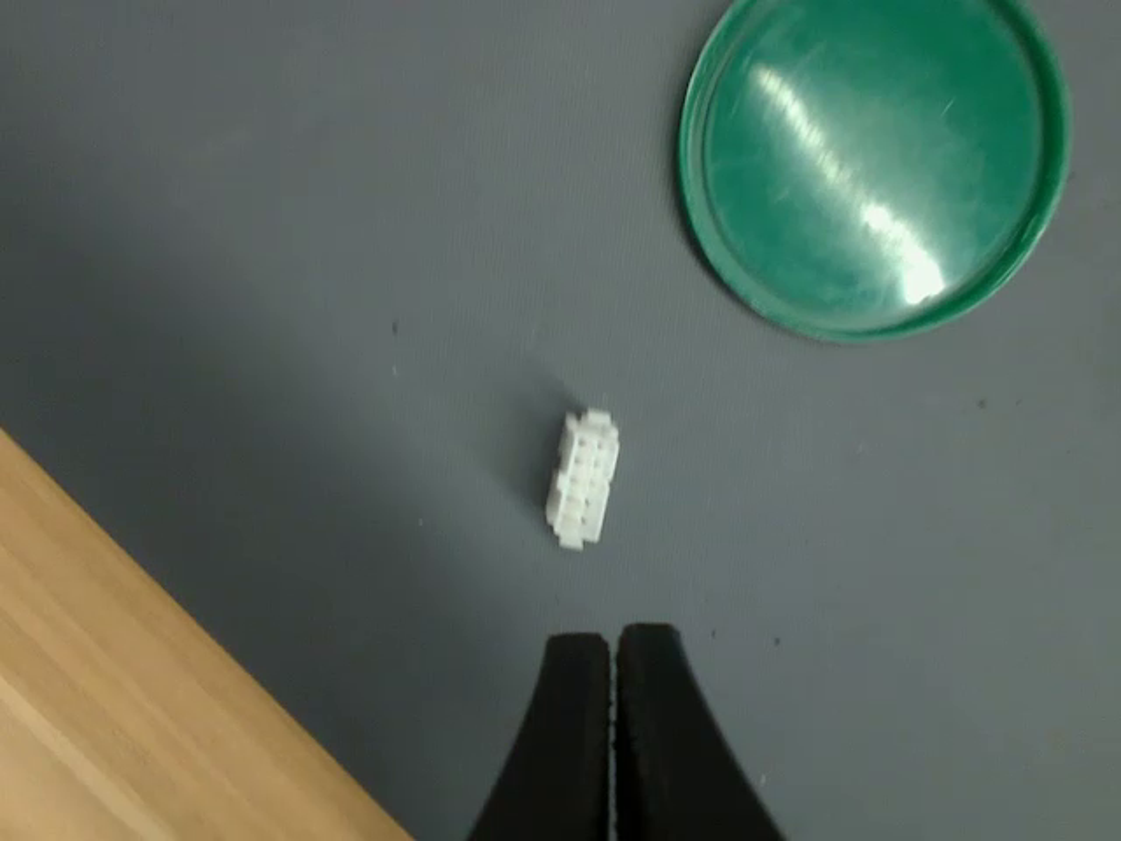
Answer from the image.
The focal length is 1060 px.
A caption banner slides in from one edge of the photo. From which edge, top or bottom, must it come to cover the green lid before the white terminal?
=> Top.
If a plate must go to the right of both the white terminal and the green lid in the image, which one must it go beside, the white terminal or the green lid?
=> The green lid.
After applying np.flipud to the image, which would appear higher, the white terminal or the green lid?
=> The white terminal.
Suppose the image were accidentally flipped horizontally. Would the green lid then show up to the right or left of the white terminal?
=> Left.
